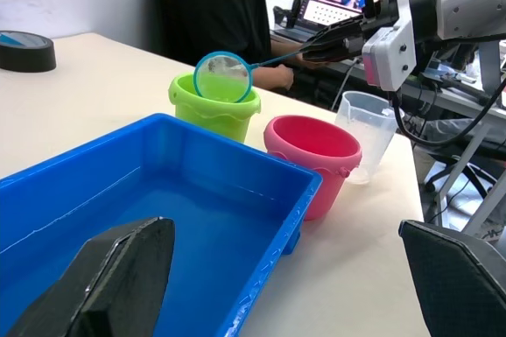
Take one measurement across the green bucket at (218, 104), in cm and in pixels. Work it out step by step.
Actual size ~ 9.4 cm
Endpoints: (170, 85), (250, 117)
Apparent size = sqrt((250 - 170)**2 + (117 - 85)**2) = 86 px
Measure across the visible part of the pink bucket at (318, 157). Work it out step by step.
Actual size ~ 9.9 cm
Endpoints: (295, 115), (338, 192)
Apparent size = sqrt((338 - 295)**2 + (192 - 115)**2) = 88 px
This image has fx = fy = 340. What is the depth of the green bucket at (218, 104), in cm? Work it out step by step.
Depth = focal length * actual size / apparent size = 340 * 9.4 / 86 = 37.2 cm
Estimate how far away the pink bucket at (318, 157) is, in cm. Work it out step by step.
Depth = focal length * actual size / apparent size = 340 * 9.9 / 88 = 38.2 cm
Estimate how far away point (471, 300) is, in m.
0.07
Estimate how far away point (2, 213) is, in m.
0.21
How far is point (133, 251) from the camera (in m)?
0.07
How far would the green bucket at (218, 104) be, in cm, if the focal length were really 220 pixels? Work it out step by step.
Depth = focal length * actual size / apparent size = 220 * 9.4 / 86 = 24.0 cm
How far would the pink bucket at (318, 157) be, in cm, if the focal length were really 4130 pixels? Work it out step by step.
Depth = focal length * actual size / apparent size = 4130 * 9.9 / 88 = 464.6 cm
